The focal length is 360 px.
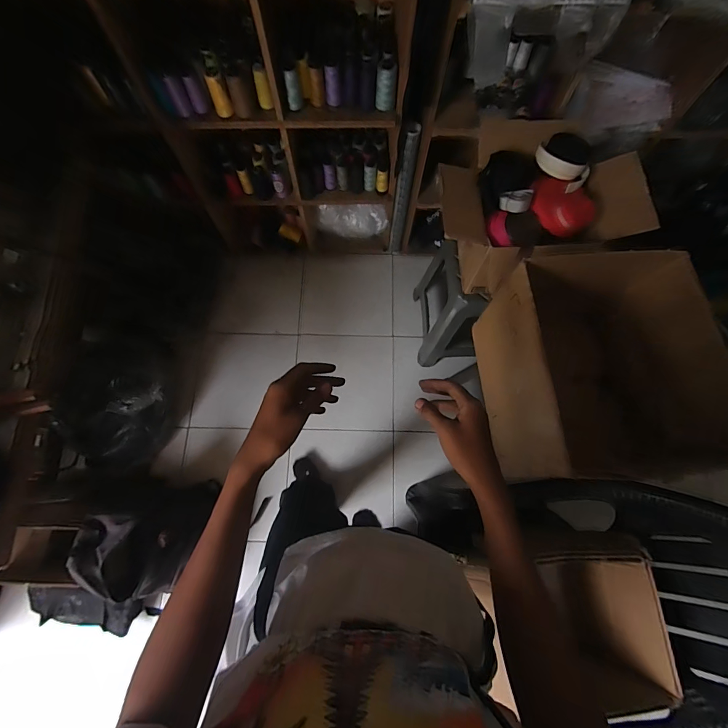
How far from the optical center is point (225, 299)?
58.72 inches

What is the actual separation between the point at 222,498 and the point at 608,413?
0.959 metres

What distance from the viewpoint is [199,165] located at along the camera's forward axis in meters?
1.176

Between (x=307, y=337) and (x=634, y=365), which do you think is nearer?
(x=634, y=365)

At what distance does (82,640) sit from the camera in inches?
51.76

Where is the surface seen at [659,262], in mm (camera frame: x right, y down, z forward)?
(636, -218, 783)

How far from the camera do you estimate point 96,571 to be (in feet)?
3.256

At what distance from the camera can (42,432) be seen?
740mm

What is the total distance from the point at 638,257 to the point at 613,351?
0.769ft

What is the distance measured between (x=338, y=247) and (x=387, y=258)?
225 millimetres

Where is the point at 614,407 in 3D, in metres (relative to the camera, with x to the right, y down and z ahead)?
(0.635, 0.110, 0.922)

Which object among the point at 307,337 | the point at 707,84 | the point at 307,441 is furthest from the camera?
the point at 307,337

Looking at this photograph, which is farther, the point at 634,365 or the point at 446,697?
the point at 634,365

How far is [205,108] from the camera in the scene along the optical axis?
3.205 ft

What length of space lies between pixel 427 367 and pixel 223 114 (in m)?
1.045

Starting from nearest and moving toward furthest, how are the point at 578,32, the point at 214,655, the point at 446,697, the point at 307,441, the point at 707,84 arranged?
1. the point at 446,697
2. the point at 214,655
3. the point at 578,32
4. the point at 707,84
5. the point at 307,441

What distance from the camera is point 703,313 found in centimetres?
72.9

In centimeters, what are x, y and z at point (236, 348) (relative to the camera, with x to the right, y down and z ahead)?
(-52.3, -6.2, 150.0)

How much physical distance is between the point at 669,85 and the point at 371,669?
1420mm

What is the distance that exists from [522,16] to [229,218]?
1035 millimetres

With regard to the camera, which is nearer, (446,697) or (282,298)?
(446,697)

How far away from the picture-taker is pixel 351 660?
303 millimetres

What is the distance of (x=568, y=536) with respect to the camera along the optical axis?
104.7 centimetres
